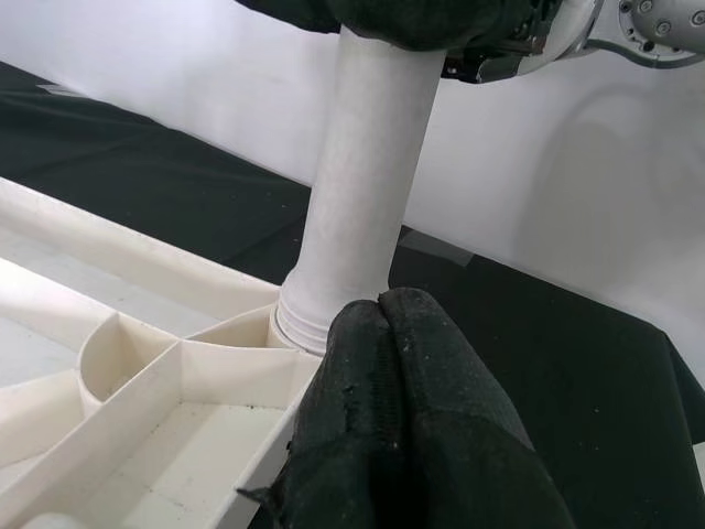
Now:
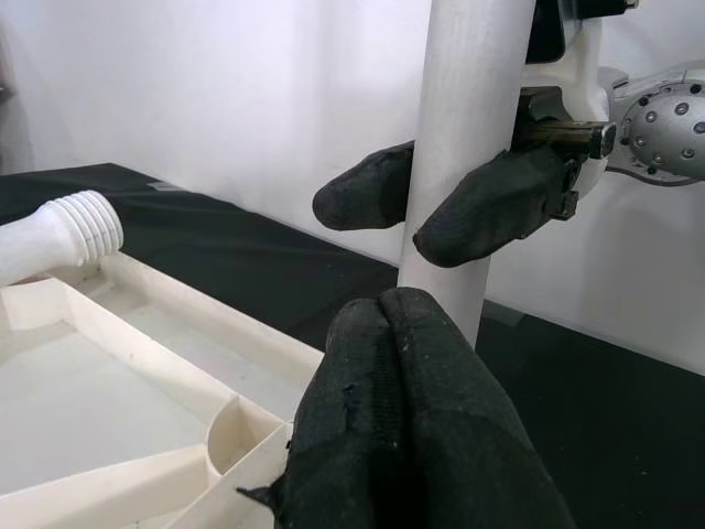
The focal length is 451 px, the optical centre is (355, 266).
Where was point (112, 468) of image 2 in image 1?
out of view
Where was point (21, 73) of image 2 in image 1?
out of view
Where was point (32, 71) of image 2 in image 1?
out of view
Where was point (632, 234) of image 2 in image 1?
[547, 156]
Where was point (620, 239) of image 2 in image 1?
[535, 162]
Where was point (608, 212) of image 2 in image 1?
[526, 133]
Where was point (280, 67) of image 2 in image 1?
out of view
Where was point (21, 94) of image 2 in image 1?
out of view
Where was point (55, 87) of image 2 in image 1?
out of view
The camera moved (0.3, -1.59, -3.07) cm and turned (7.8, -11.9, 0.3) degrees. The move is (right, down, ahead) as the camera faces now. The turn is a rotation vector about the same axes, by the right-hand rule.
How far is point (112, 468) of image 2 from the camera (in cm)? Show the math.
Same point in image 1: out of view, so can't triangulate
Depth ≈ 19.5 cm
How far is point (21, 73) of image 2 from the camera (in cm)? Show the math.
Same point in image 1: out of view, so can't triangulate
Depth ≈ 88.8 cm
